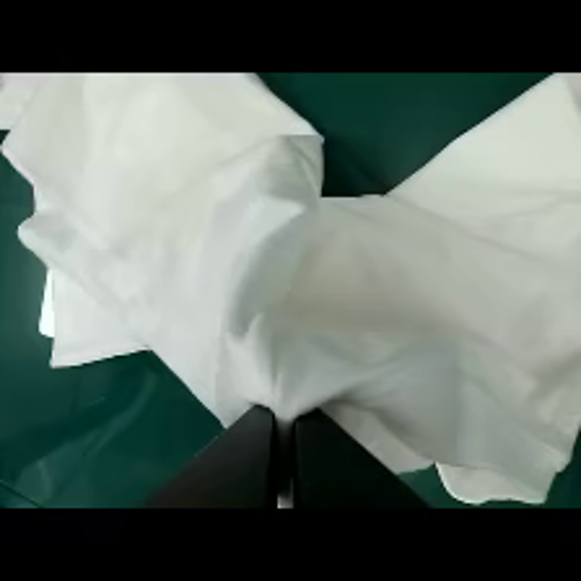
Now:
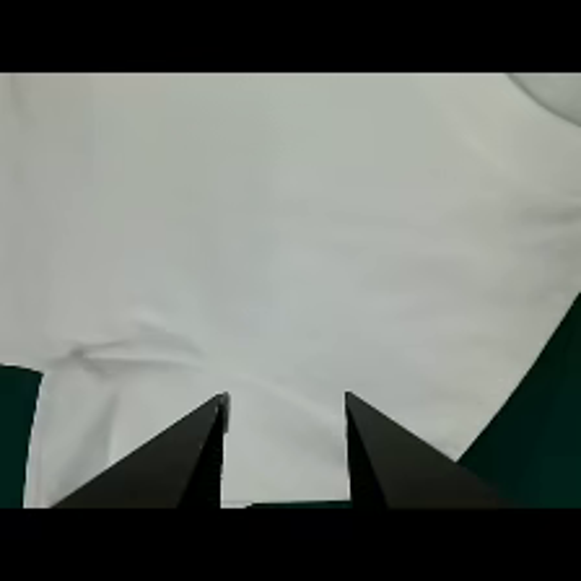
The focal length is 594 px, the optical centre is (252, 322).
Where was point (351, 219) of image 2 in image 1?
out of view
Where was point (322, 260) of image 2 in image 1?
out of view
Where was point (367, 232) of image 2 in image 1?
out of view
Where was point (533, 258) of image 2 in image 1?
out of view
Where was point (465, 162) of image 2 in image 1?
out of view
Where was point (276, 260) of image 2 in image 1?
out of view
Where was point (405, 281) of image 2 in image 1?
out of view
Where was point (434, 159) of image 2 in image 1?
out of view
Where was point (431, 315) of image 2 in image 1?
out of view
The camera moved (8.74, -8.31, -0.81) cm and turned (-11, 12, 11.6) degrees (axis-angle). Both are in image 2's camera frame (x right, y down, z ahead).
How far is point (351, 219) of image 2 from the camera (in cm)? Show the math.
Same point in image 1: out of view, so can't triangulate
Depth by eye ≈ 30.9 cm
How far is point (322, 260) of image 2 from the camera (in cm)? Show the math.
Same point in image 1: out of view, so can't triangulate
Depth by eye ≈ 32.1 cm
